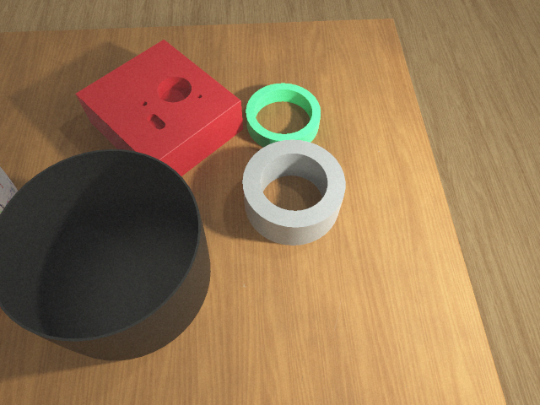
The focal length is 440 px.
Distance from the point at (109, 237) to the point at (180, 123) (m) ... 0.157
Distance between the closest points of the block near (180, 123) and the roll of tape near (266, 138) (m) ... 0.006
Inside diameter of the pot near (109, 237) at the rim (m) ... 0.184
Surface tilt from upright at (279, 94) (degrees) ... 0
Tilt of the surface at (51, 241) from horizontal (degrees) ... 87
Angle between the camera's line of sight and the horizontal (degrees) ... 61
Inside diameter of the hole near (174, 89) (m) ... 0.043
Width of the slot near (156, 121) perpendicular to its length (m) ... 0.012
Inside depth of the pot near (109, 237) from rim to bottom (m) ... 0.105
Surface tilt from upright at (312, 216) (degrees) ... 90
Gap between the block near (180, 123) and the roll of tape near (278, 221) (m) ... 0.065
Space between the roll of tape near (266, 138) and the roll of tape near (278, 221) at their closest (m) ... 0.017
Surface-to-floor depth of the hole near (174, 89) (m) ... 0.019
